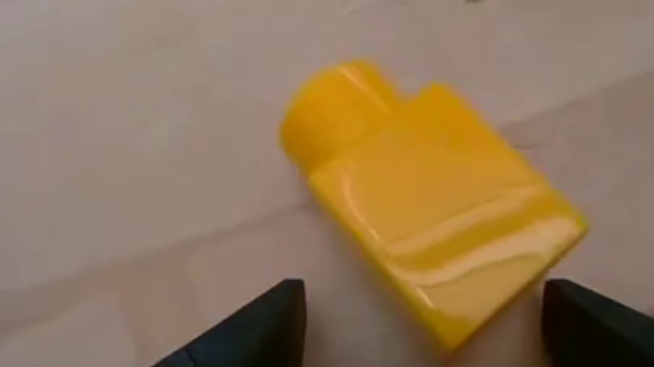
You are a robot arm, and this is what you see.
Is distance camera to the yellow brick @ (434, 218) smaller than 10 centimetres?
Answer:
Yes
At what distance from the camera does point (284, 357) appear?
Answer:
~9.0 centimetres
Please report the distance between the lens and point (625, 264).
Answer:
~11.2 centimetres
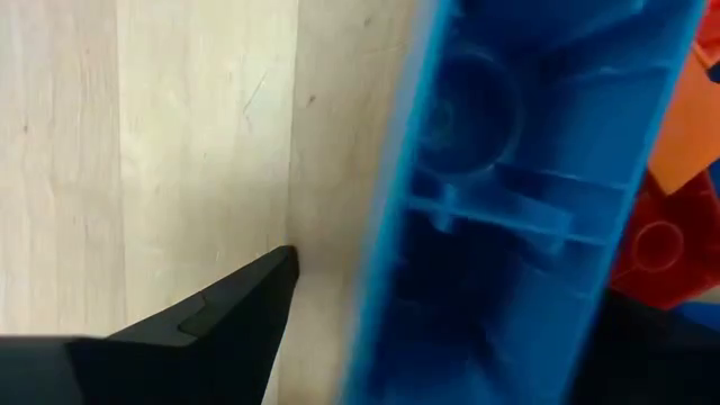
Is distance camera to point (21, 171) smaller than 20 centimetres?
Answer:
Yes
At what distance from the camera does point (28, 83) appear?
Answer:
~7.9 centimetres
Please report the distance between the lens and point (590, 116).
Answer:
~7.0 centimetres
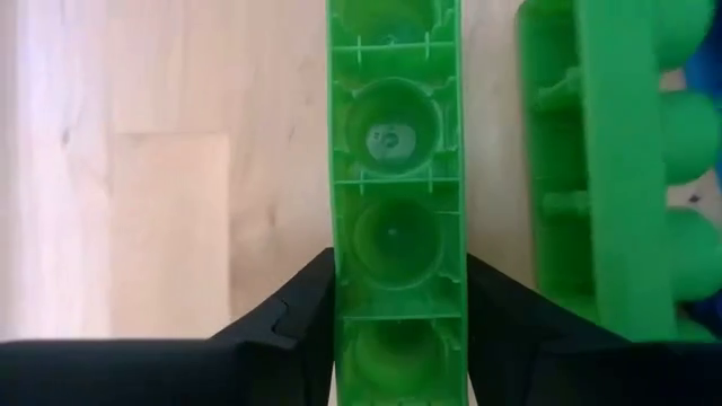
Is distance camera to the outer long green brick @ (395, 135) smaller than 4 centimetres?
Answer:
No
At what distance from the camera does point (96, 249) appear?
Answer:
~13.1 centimetres
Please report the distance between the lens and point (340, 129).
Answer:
~9.1 centimetres
